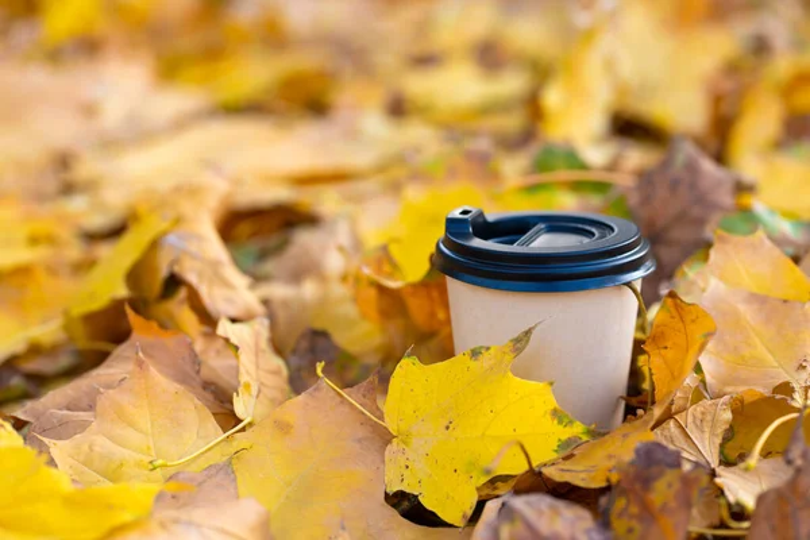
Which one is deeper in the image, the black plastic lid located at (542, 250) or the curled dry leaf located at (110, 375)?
the curled dry leaf
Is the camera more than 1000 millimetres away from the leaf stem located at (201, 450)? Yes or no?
no
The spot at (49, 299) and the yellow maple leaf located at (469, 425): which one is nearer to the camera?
the yellow maple leaf located at (469, 425)
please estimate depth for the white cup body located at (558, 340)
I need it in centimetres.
approximately 45 centimetres
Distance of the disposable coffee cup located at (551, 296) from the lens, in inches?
approximately 17 inches
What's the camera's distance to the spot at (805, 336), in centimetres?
approximately 45 centimetres
